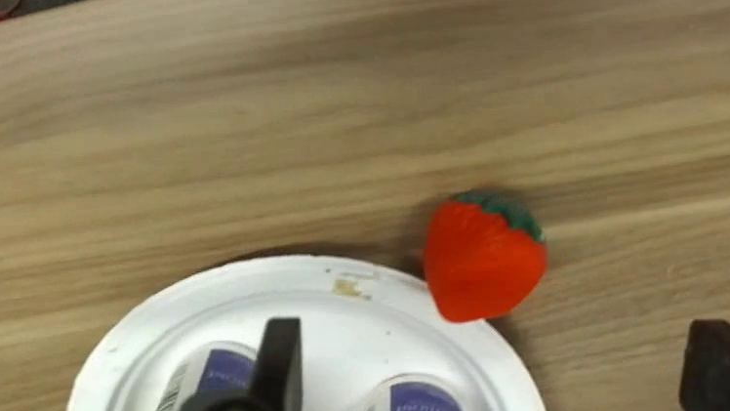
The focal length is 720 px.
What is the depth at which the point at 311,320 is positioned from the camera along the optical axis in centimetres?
30.9

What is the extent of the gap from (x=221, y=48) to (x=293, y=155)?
0.048 meters

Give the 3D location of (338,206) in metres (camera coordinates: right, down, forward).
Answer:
(-0.011, 0.001, 0.292)

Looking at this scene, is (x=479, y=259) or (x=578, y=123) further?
(x=578, y=123)

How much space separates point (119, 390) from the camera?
0.306 m

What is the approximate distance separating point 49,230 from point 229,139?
89mm

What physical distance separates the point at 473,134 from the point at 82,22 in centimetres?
15.2

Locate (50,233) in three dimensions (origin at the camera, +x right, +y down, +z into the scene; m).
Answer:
(-0.132, 0.012, 0.299)

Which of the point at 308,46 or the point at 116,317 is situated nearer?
the point at 308,46

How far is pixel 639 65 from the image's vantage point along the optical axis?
268 mm

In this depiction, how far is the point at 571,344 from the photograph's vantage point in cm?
31.2

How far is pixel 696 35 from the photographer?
264 millimetres

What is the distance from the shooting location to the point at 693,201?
0.286 metres

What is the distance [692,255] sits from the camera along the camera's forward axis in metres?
0.295

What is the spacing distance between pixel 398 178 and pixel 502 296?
0.207 feet

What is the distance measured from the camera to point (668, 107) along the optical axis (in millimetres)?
273

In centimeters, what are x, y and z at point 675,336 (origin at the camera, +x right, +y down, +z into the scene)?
(13.5, 5.7, 30.9)

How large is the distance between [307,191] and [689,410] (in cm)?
17.1

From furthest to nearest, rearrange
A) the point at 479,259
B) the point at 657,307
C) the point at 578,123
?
1. the point at 657,307
2. the point at 578,123
3. the point at 479,259

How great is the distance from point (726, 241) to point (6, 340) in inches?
12.34

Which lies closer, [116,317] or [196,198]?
[196,198]

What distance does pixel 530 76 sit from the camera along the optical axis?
0.271m

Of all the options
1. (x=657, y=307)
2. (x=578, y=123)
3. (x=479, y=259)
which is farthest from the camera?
(x=657, y=307)
